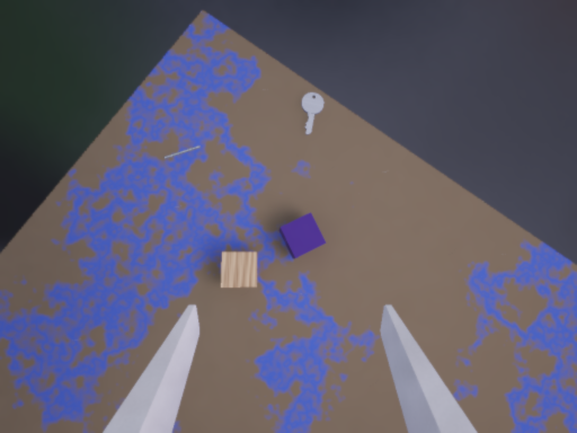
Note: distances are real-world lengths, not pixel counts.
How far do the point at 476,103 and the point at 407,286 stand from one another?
108.0 cm

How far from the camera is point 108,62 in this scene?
1.117 meters

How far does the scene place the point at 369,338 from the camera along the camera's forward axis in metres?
0.366

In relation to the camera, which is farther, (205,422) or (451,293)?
(451,293)

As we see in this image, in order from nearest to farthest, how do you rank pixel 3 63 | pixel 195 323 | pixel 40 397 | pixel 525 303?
pixel 195 323 < pixel 40 397 < pixel 525 303 < pixel 3 63

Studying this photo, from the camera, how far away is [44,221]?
0.357 m

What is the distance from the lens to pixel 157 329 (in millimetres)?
352

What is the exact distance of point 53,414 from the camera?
13.17 inches

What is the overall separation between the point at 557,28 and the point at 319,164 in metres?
1.435

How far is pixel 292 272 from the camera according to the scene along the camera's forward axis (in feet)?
1.211

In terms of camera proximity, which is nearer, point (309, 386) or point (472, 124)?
point (309, 386)

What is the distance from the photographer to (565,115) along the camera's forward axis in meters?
1.212

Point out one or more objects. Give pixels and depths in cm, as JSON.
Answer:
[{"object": "key", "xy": [311, 108], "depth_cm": 39.2}, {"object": "cube", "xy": [302, 236], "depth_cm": 34.0}, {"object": "block", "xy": [239, 270], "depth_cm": 33.2}]

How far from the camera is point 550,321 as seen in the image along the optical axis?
1.256ft

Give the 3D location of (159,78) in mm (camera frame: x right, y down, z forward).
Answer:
(-146, -156, 387)

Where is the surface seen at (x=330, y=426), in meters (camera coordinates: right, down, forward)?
(0.043, 0.216, 0.352)

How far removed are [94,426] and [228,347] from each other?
14.8cm

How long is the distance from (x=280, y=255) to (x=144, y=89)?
0.785ft
